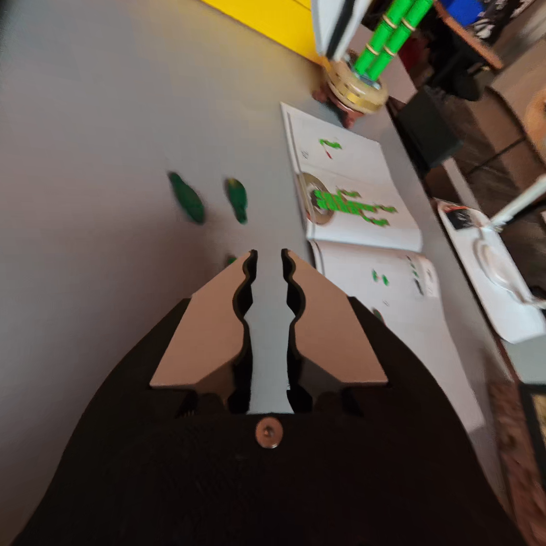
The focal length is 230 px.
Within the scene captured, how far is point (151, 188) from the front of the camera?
17.8cm

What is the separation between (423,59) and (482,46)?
133.9 cm

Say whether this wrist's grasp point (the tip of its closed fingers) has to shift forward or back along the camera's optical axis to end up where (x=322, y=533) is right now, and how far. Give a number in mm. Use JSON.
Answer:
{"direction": "back", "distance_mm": 115}

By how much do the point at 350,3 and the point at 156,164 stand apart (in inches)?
6.52

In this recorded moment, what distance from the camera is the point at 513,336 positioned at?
1.048 ft

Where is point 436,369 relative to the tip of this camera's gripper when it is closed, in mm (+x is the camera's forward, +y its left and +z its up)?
(84, -171, -113)

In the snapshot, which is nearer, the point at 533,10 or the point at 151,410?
the point at 151,410

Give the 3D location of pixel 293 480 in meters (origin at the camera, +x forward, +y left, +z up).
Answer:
(0.043, -0.004, -0.039)

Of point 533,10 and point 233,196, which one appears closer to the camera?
point 233,196

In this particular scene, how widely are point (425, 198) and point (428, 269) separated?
0.516 feet

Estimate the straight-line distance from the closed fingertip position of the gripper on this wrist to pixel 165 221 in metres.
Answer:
0.086

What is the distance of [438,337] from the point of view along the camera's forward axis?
0.841 ft

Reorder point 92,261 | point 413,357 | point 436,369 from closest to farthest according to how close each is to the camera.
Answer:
point 413,357
point 92,261
point 436,369

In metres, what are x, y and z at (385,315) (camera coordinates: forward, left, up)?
(0.233, -0.115, -0.043)

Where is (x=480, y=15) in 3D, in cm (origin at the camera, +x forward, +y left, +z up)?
(153.3, -139.0, 172.3)

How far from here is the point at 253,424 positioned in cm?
5.2

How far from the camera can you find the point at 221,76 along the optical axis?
0.263 meters

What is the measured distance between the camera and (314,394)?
0.075 metres

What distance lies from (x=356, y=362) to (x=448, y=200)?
46.7 centimetres

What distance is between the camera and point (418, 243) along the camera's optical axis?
29.7cm

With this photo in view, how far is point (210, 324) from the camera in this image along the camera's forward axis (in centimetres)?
8.3

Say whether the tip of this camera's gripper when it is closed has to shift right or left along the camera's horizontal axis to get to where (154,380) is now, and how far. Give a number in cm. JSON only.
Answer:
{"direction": "left", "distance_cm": 3.2}

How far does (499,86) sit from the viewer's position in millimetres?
4422

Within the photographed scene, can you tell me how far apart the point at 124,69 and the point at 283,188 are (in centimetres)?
17.7

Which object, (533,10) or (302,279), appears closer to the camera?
(302,279)

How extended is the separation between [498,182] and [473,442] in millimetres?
4047

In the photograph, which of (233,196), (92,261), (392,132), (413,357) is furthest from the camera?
(392,132)
